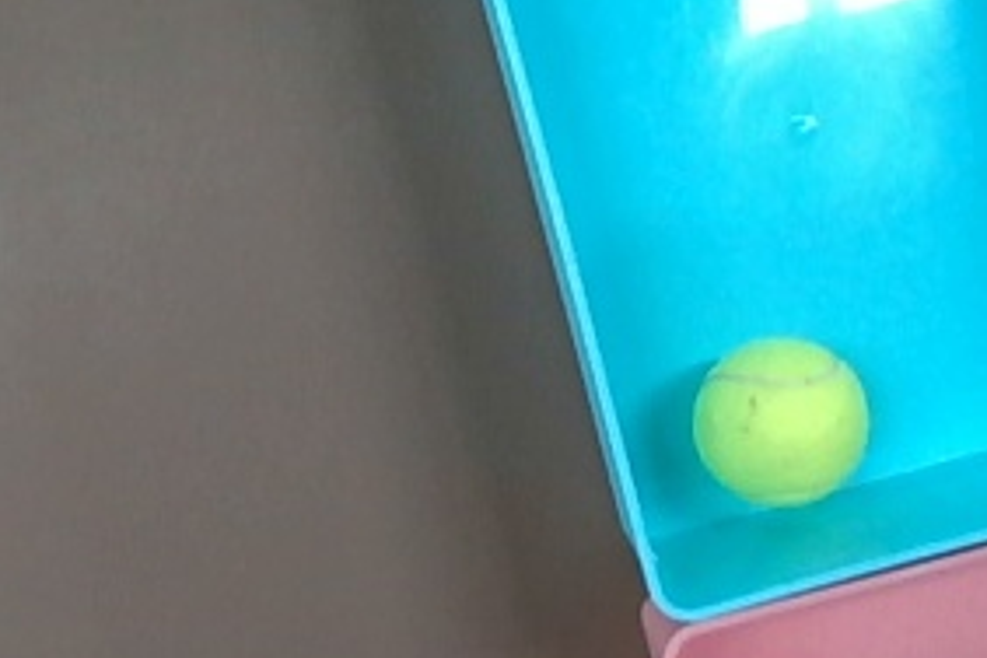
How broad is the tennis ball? I'd estimate 64 millimeters.
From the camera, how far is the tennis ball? 512 millimeters from the camera.
